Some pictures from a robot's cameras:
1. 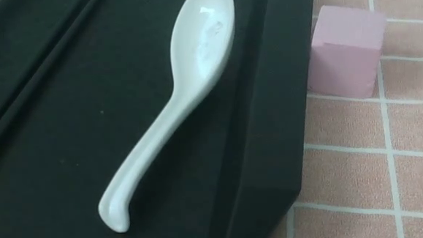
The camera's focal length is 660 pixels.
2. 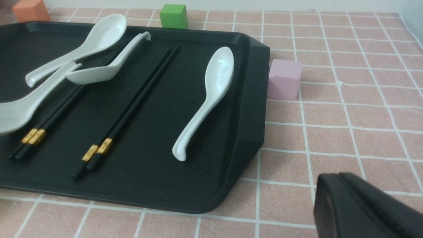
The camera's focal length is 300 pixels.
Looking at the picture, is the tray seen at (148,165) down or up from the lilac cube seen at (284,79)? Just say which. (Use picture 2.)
Down
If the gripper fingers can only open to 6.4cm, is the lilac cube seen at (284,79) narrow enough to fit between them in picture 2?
Yes
